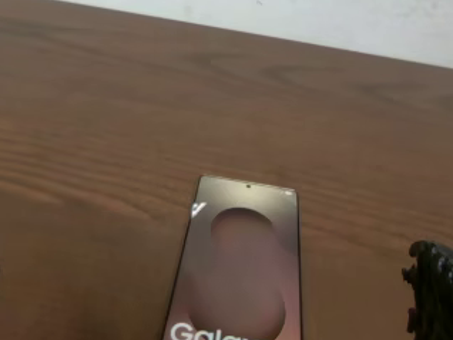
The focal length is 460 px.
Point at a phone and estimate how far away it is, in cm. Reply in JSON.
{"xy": [234, 315], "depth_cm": 26.2}
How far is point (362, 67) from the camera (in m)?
0.581
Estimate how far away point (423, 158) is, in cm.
43.2
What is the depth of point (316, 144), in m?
0.425
